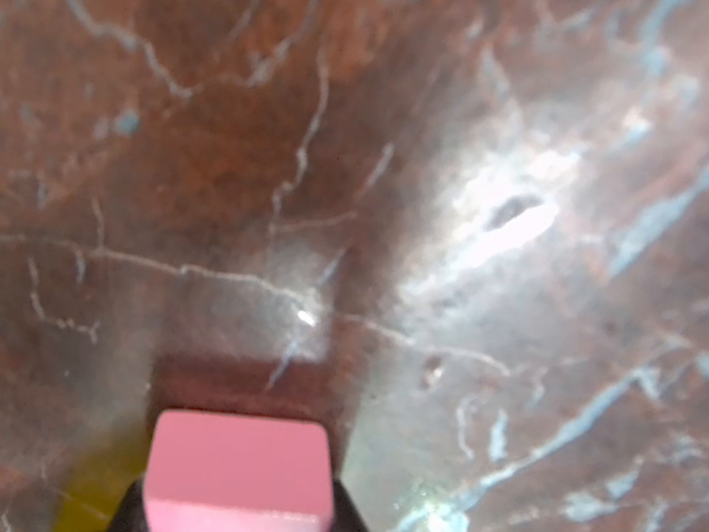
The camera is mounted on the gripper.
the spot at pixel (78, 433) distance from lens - 8.9 cm.
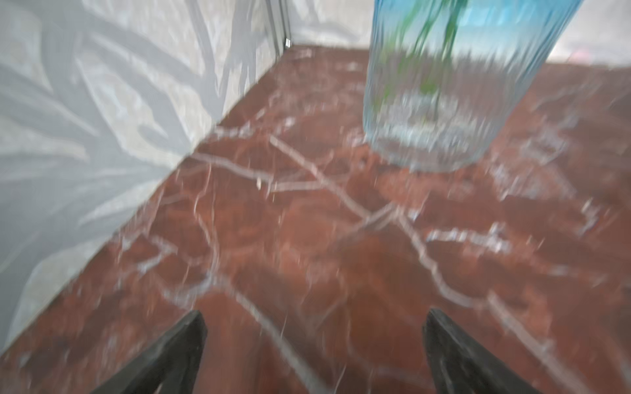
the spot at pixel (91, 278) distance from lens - 17.3 cm.
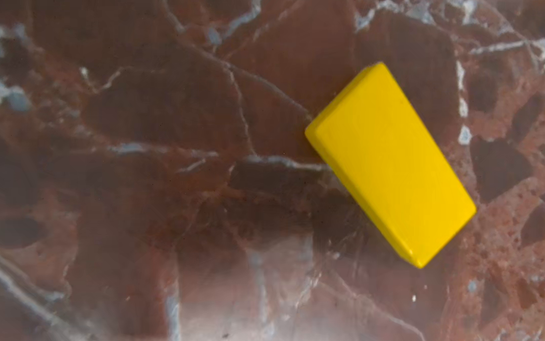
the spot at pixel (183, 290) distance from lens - 11.3 cm.
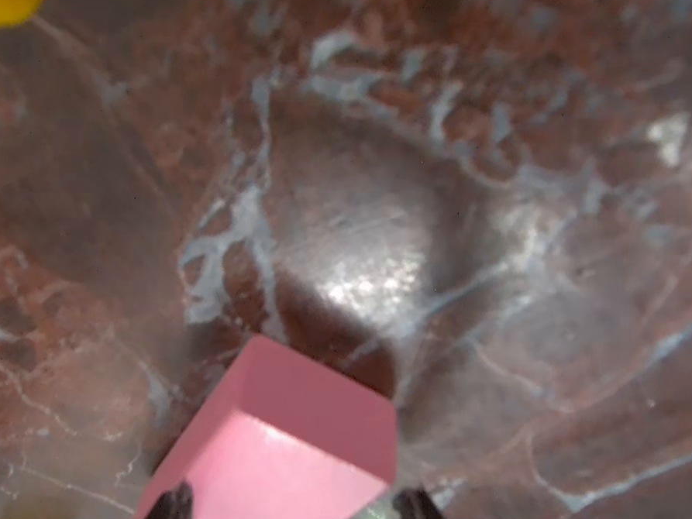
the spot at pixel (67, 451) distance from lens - 12.1 cm.
